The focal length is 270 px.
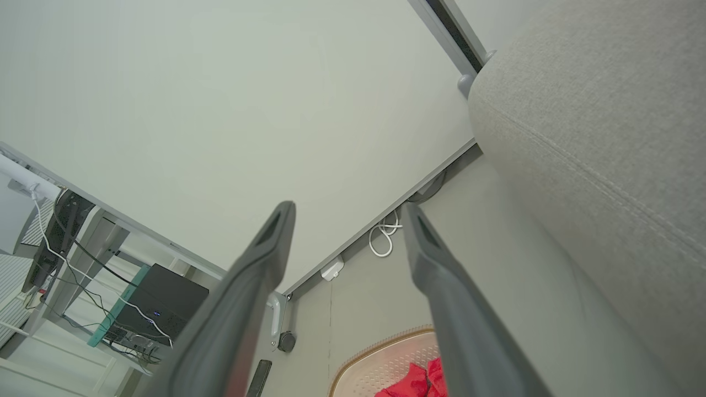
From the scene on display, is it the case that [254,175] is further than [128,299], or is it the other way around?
[128,299]

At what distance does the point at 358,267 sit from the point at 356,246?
0.104 m

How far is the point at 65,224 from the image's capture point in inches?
34.62

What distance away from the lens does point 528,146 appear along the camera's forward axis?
0.279 m

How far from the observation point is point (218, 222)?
2.735 feet

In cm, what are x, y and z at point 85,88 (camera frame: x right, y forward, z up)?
(-62.3, 60.2, 25.2)

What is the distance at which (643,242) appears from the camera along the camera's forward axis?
6.50 inches

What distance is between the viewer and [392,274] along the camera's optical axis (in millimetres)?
775

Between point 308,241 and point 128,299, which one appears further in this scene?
point 128,299

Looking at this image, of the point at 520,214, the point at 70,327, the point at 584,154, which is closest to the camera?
the point at 584,154

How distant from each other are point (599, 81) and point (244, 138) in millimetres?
690

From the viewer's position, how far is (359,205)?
0.840 meters

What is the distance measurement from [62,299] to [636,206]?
1689mm

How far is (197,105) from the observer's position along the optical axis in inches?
25.51

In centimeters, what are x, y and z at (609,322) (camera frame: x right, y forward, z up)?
(38.6, 38.2, -19.1)

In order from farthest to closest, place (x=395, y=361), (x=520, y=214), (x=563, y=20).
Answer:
(x=520, y=214) → (x=395, y=361) → (x=563, y=20)

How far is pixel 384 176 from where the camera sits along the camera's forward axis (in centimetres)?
79.3

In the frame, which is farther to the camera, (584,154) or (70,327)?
(70,327)

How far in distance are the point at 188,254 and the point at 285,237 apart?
97.6 cm

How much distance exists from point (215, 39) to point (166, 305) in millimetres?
1768

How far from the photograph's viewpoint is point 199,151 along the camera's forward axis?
70.8cm

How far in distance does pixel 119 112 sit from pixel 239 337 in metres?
0.827

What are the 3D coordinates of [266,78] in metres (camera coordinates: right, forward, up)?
(-0.200, 0.629, 0.275)
